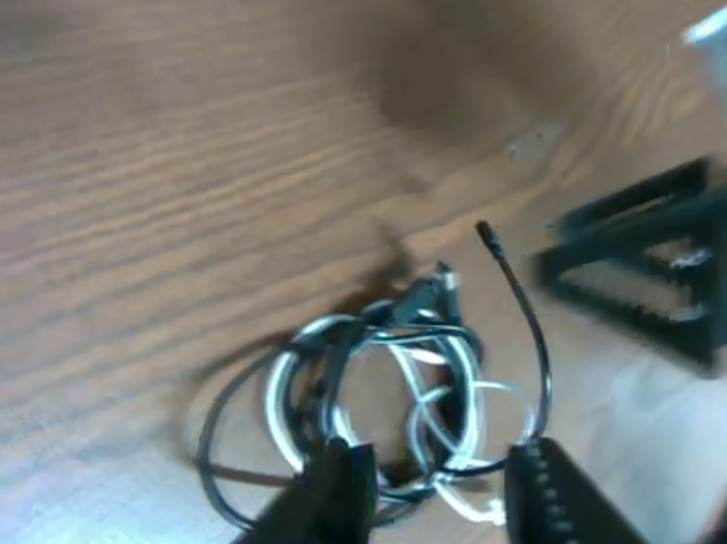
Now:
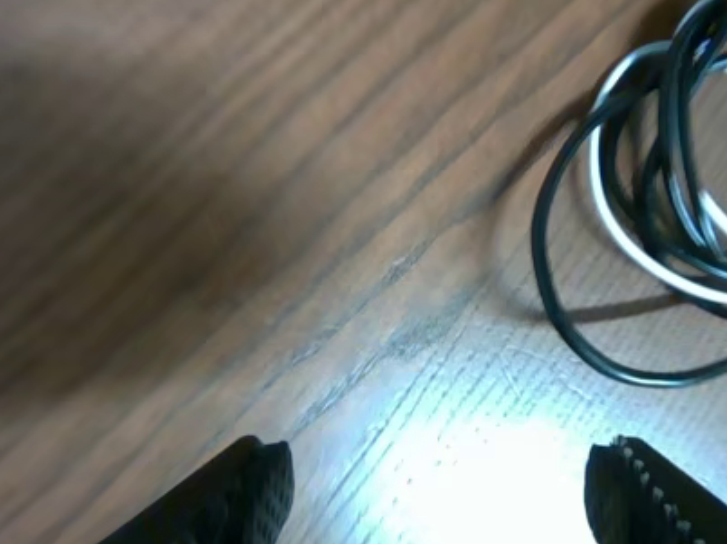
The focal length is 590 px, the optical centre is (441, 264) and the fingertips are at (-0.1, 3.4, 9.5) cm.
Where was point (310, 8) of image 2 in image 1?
[133, 218]
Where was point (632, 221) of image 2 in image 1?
[289, 422]
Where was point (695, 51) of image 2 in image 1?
[364, 330]
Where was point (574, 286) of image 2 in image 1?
[233, 451]
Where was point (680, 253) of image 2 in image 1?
[313, 454]
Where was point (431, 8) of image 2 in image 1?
[212, 245]
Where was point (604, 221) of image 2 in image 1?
[268, 417]
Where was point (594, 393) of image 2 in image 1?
[217, 534]
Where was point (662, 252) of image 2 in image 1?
[303, 448]
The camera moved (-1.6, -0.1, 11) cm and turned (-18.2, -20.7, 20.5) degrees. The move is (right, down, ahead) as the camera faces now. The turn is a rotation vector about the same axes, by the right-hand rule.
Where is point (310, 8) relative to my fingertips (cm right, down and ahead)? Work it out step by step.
Match in image 1: (133, 218)
Lens distortion: small
With the camera's turn undone = (133, 218) rotated by (18.2, 20.7, -20.5) degrees = (330, 108)
Shift in y = 108 - 8 = 100 px
Pixels from centre = 108 - 264 = -156 px
Depth = (focal length * move down - pixels from centre * move ahead) / shift = (590 * (-0.1) - (-156) * 11) / 100 = (-59 - (-1716)) / 100 = 1657 / 100 = 16.6 cm
Right of the camera = (x - centre x) * depth / focal length = (310 - 441) * 16.6 / 590 = -3.7 cm
Down from the camera = (y - centre y) * depth / focal length = (8 - 264) * 16.6 / 590 = -7.2 cm
From the fingertips = (right, down, depth) - fingertips = (-3.7, -7.2, 16.6) - (-0.1, 3.4, 9.5) = (-3.6, -10.6, 7.1) cm
Would closing now pinch that exact spot? no
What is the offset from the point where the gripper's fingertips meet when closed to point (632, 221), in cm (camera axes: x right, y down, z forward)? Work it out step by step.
Match in image 1: (289, 422)
Lens distortion: small
With the camera's turn undone = (289, 422) rotated by (18.2, 20.7, -20.5) degrees = (533, 235)
Shift in x = 533 - 632 = -99 px
Pixels from centre = 533 - 441 = 92 px
Depth = (focal length * move right - pixels from centre * move ahead) / shift = (590 * (-1.6) - 92 * 11) / (-99) = (-944 - 1012) / (-99) = -1956 / (-99) = 19.8 cm
Right of the camera = (x - centre x) * depth / focal length = (632 - 441) * 19.8 / 590 = 6.4 cm
Down from the camera = (y - centre y) * depth / focal length = (221 - 264) * 19.8 / 590 = -1.4 cm
From the fingertips = (right, down, depth) - fingertips = (6.4, -1.4, 19.8) - (-0.1, 3.4, 9.5) = (6.5, -4.8, 10.3) cm
Would closing now pinch that exact spot? no
